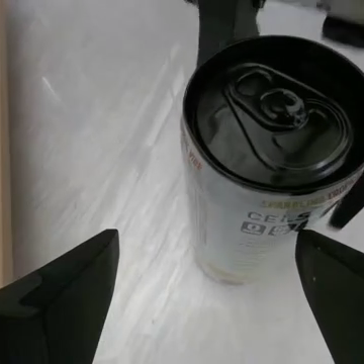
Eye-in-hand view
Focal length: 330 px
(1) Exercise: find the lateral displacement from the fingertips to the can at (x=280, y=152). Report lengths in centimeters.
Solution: That's 2.3cm right.
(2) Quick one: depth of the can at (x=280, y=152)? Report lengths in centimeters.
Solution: Estimated at 10.0cm.
